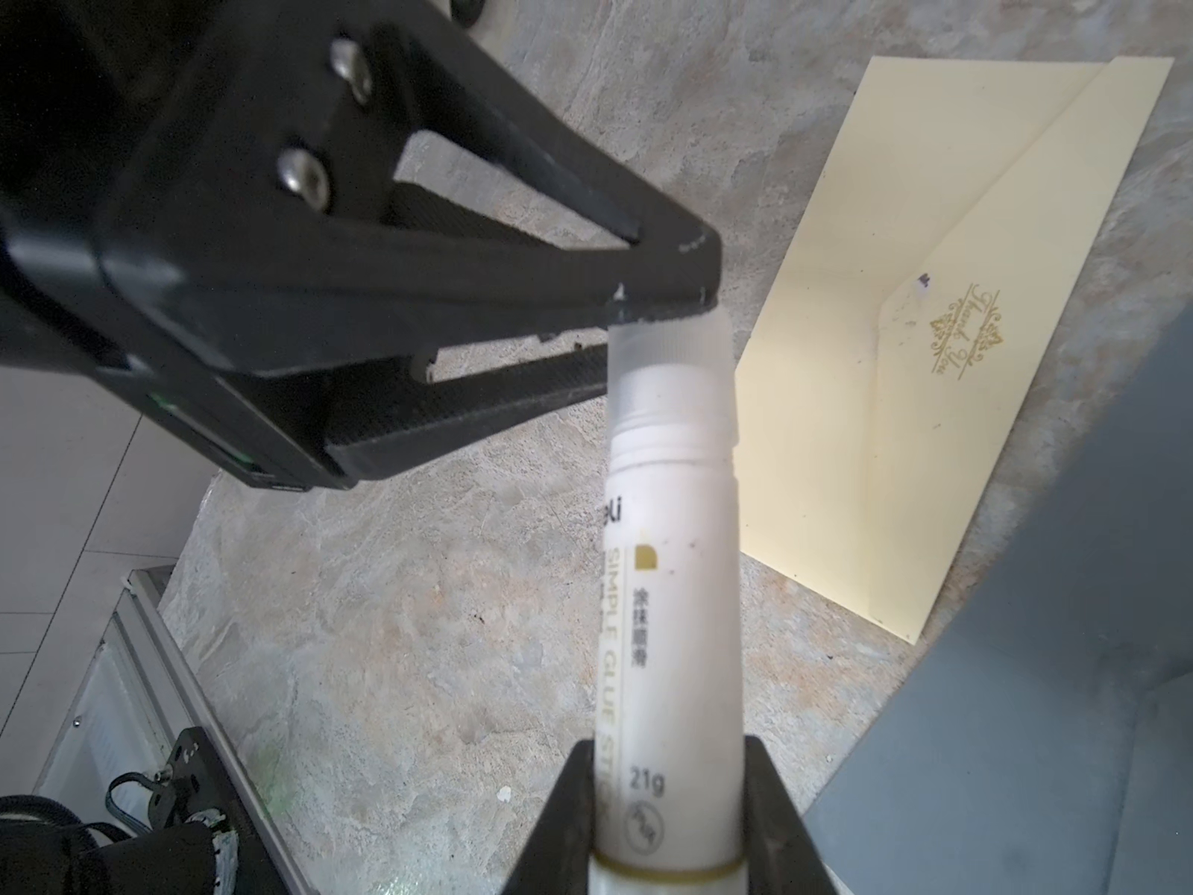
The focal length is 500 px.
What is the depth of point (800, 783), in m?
0.194
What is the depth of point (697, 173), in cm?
27.4
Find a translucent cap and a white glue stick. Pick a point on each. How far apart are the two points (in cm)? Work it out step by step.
Translucent cap: pixel (672, 362), depth: about 8.7 cm
White glue stick: pixel (667, 673), depth: about 7.2 cm
Offset across the image: about 4.5 cm
Depth offset = 8.7 - 7.2 = 1.5 cm
Total distance = sqrt(offset across the image^2 + depth offset^2) = sqrt(4.5^2 + 1.5^2) = 4.7 cm
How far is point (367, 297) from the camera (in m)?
0.067
